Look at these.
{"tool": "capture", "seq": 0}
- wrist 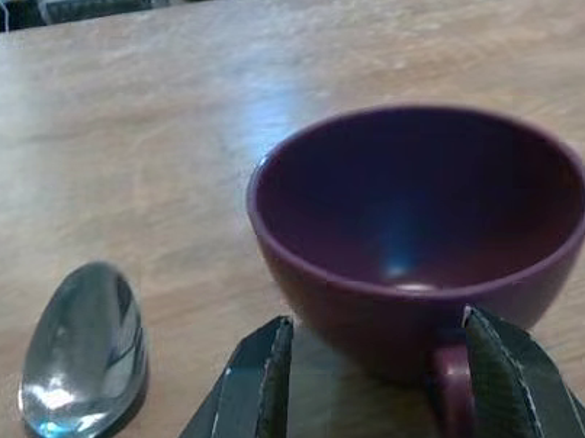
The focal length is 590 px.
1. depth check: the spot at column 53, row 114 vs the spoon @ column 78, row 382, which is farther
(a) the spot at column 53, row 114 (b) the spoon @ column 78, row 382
a
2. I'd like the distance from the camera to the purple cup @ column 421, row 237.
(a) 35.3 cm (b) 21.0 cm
b
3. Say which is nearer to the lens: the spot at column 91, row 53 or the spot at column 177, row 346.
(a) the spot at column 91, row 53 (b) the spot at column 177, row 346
b
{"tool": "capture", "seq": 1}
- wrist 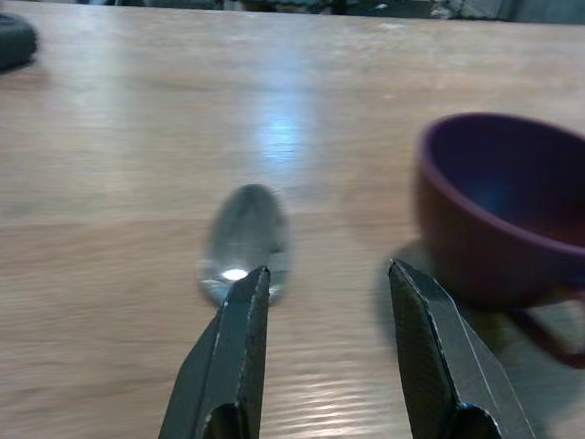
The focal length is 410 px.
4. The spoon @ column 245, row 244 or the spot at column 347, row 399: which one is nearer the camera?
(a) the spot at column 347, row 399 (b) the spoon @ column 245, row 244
a
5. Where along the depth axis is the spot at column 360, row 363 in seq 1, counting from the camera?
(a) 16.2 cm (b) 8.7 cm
a
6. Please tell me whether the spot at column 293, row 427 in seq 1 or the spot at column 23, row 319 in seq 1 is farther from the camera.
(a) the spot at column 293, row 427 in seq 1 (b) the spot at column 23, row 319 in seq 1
b
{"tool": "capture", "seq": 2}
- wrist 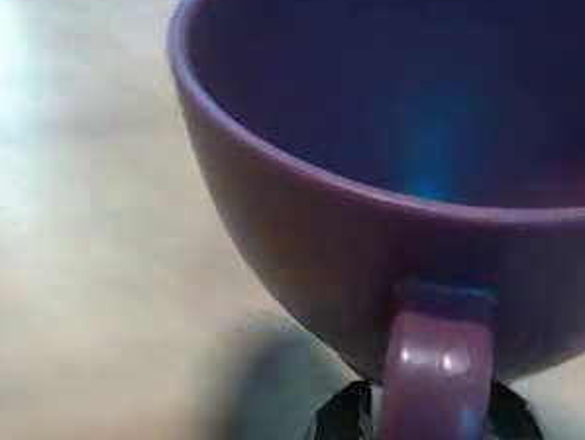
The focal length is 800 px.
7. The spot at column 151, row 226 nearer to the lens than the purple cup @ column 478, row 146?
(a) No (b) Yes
a
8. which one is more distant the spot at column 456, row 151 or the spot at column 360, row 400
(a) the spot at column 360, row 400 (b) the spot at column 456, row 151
b
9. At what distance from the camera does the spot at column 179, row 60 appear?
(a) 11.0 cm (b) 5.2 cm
a
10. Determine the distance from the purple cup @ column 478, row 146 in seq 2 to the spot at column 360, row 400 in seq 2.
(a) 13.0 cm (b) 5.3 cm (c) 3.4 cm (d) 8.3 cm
d
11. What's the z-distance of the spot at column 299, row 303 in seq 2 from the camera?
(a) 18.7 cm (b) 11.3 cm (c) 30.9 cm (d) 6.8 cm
b
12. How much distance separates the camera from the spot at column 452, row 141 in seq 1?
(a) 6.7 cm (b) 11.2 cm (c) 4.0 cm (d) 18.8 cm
d
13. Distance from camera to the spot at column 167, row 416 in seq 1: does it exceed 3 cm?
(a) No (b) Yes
b
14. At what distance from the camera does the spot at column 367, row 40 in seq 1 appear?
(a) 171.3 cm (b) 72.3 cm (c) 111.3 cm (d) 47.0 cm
d
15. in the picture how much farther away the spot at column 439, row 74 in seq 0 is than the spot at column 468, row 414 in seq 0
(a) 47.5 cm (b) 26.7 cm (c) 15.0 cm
b
